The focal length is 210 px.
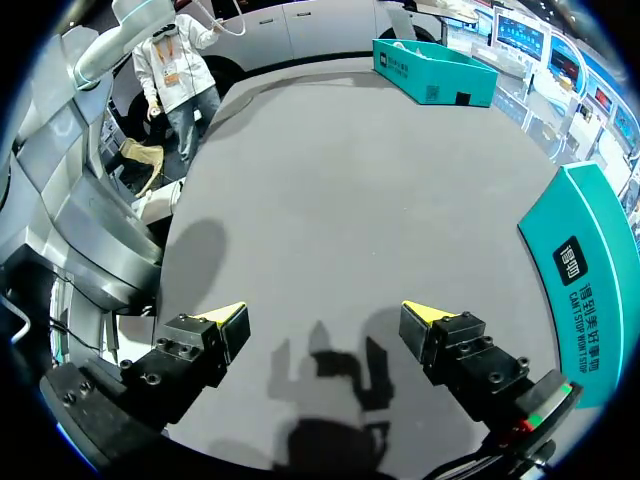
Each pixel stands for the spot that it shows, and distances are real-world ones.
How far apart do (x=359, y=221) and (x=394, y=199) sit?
67 mm

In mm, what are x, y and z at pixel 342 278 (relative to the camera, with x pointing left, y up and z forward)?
(-25, -57, 252)

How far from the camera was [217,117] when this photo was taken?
1.912 feet

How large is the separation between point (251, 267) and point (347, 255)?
13.1cm

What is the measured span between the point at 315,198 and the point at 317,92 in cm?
44.1

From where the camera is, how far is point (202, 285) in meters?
0.271

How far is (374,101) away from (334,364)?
58.2cm

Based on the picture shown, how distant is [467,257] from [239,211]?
35.5 centimetres

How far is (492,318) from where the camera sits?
0.613 ft

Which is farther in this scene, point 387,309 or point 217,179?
point 217,179

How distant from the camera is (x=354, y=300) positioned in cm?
23.5

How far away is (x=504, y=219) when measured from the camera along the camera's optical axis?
0.828ft

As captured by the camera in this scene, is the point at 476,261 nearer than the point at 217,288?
Yes

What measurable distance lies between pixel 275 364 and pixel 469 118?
2.218 ft

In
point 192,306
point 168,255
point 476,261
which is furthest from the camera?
point 168,255

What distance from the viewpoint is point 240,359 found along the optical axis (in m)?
0.211

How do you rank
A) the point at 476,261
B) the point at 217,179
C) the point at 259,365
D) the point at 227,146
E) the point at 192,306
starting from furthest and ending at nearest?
the point at 227,146, the point at 217,179, the point at 192,306, the point at 476,261, the point at 259,365

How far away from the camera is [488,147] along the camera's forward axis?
344 mm

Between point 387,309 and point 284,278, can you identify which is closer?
point 387,309

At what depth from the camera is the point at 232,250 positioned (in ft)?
0.969

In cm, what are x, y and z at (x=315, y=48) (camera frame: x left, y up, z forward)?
(7.7, 214.9, 180.6)

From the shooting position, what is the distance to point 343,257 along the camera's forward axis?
0.266 meters

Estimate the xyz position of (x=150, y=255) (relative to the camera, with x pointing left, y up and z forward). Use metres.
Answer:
(0.570, -0.081, 0.531)
